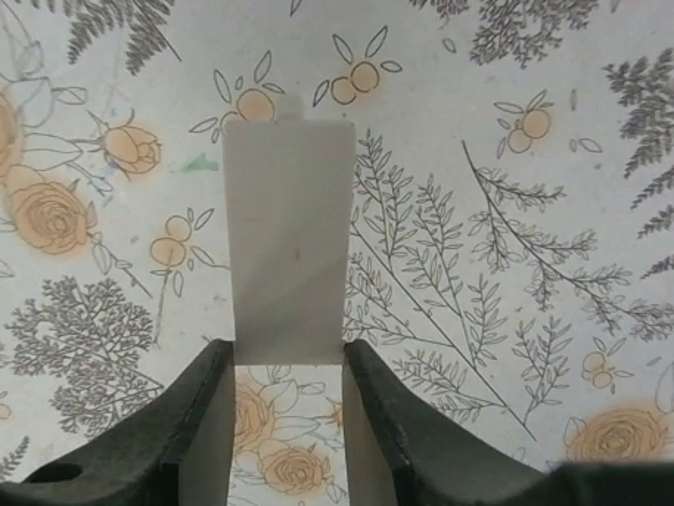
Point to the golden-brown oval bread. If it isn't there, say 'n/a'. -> n/a
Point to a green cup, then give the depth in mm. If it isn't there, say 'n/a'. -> n/a
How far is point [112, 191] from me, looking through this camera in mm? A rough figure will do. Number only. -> 217
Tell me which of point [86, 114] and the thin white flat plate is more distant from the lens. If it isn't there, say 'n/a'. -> point [86, 114]
